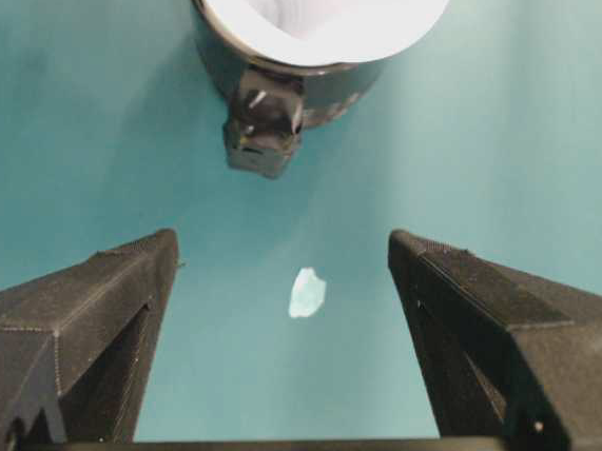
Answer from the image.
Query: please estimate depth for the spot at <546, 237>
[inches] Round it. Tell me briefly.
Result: The distance from the camera to the spot at <546, 237> is 10 in.
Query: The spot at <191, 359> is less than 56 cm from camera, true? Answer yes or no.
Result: Yes.
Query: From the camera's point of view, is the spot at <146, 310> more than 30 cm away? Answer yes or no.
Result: No.
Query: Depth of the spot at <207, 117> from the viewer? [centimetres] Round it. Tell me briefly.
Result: The z-distance from the camera to the spot at <207, 117> is 25 cm.
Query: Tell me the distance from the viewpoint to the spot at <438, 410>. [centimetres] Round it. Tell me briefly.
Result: From the viewpoint of this photo, the spot at <438, 410> is 14 cm away.
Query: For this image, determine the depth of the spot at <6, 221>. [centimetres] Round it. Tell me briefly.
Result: The spot at <6, 221> appears at a camera distance of 24 cm.
